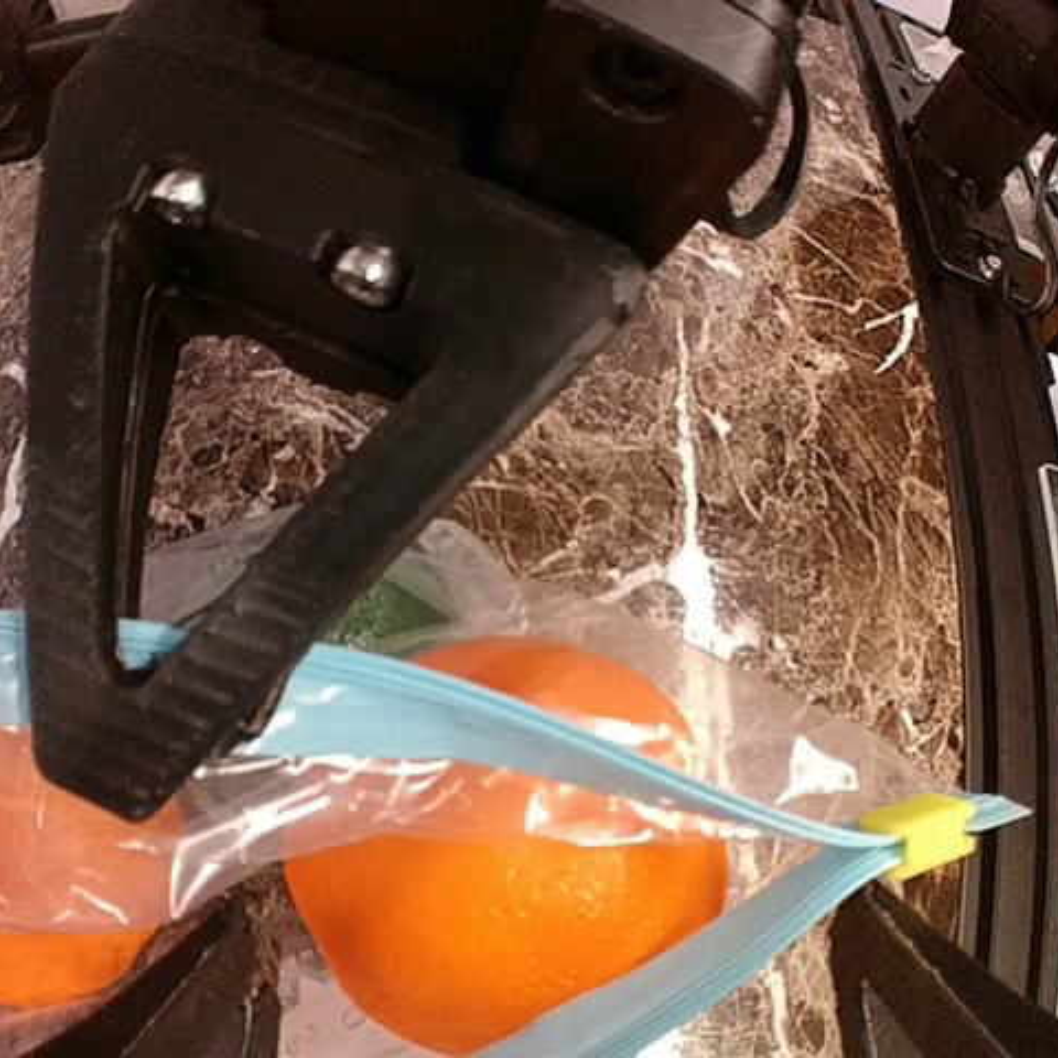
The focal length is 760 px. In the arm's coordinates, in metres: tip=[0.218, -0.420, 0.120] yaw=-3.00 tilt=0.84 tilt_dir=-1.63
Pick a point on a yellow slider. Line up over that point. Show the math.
Yellow slider: pixel (924, 834)
Where the gripper would land: (552, 928)
Error right in the image ~ 0.046 m
Error up in the image ~ 0.010 m
Image right, in the arm's axes = (cos(yaw), sin(yaw)) = (cos(-3.00), sin(-3.00)) = (-0.990, -0.141)
Image up, in the arm's axes = (-sin(yaw), cos(yaw)) = (0.141, -0.990)
Move = error right * image right + error up * image up = 0.046 * (-0.990, -0.141) + 0.010 * (0.141, -0.990) = (-0.044, -0.016) m
Target = tip + move = (0.218, -0.420) + (-0.044, -0.016) = (0.174, -0.436) m
Distance to move = sqrt((-0.044)**2 + (-0.016)**2) = 0.047 m
Lined up before the move (within 0.02 m)? 0.047 >= 0.02, so no
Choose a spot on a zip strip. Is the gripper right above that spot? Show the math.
Zip strip: pixel (519, 739)
Where the gripper would land: (552, 928)
Error right in the image ~ -0.008 m
Error up in the image ~ 0.025 m
Image right, in the arm's axes = (cos(yaw), sin(yaw)) = (cos(-3.00), sin(-3.00)) = (-0.990, -0.141)
Image up, in the arm's axes = (-sin(yaw), cos(yaw)) = (0.141, -0.990)
Move = error right * image right + error up * image up = -0.008 * (-0.990, -0.141) + 0.025 * (0.141, -0.990) = (0.011, -0.024) m
Target = tip + move = (0.218, -0.420) + (0.011, -0.024) = (0.229, -0.444) m
Distance to move = sqrt(0.011**2 + (-0.024)**2) = 0.026 m
Lined up (within 0.02 m)? 0.026 >= 0.02, so no
